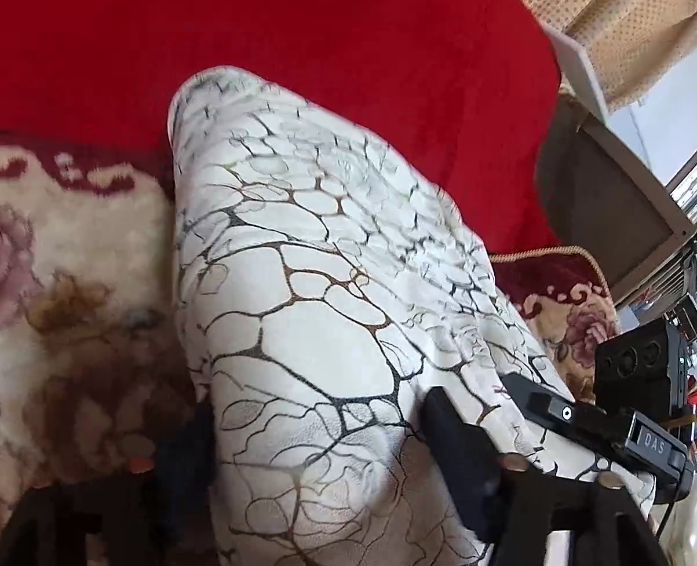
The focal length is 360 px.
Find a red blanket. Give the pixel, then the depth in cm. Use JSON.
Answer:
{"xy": [209, 18], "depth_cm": 29.3}

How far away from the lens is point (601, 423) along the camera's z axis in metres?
0.131

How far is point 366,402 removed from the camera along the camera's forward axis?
10.1 cm

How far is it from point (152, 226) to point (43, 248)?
8.5 centimetres

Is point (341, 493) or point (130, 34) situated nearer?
point (341, 493)

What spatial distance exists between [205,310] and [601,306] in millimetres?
692

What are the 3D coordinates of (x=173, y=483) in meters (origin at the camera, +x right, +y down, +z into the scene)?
(-0.040, 0.046, 0.065)

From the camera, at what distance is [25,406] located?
0.117 meters

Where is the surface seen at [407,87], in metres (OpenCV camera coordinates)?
(0.083, -0.263, 0.424)

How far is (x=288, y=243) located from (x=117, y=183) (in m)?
0.208

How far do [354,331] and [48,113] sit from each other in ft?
1.224

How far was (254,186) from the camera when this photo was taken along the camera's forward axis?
0.145m

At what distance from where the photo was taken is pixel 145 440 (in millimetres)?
143

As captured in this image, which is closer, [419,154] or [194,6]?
[194,6]

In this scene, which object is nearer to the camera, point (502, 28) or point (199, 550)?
point (199, 550)

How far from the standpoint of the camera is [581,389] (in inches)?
19.19

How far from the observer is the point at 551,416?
0.478 feet

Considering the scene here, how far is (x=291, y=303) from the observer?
0.109 metres
